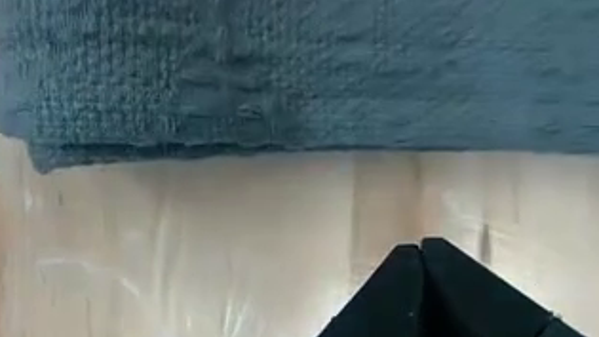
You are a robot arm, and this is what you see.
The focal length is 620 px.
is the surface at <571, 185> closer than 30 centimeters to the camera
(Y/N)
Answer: Y
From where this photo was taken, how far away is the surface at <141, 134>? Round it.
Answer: approx. 13 centimeters
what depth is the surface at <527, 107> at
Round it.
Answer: approx. 13 centimeters
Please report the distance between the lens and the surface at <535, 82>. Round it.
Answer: approx. 13 centimeters
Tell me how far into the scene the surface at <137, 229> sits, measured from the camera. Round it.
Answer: approx. 14 centimeters
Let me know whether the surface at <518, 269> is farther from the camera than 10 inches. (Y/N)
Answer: N
